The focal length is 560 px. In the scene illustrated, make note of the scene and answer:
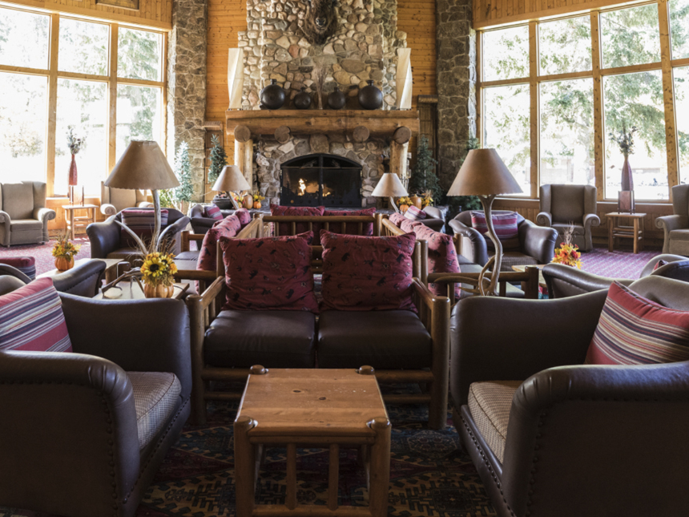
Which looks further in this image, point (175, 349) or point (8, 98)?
point (8, 98)

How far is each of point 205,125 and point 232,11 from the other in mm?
2269

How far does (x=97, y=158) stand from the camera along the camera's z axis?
10243 mm

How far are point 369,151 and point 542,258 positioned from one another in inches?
201

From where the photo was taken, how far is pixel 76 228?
9.87m

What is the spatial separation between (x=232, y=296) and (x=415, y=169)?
7751 millimetres

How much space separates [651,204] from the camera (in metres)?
9.27

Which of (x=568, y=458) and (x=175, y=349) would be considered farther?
(x=175, y=349)

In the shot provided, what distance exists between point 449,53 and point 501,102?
135 cm

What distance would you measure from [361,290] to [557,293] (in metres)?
1.11

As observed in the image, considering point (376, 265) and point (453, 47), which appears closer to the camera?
point (376, 265)

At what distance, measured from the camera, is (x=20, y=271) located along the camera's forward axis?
2.72 meters

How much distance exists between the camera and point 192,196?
10754 mm

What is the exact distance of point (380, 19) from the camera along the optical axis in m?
10.1

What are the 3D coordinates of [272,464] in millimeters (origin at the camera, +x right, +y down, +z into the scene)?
(-296, 846, 2301)

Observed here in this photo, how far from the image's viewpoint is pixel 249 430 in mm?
1677

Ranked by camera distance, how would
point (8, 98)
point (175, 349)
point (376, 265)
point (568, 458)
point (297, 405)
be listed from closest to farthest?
point (568, 458) < point (297, 405) < point (175, 349) < point (376, 265) < point (8, 98)

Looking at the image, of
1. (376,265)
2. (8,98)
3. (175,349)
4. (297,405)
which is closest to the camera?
(297,405)

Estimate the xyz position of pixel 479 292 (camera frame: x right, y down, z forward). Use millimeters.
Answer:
(758, 195, 3233)

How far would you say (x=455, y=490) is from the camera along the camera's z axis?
7.08 feet

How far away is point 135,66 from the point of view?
34.4 ft

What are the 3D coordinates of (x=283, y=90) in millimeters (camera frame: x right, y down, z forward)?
(-1064, -2885, 9666)

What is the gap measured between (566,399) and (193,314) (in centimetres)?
167
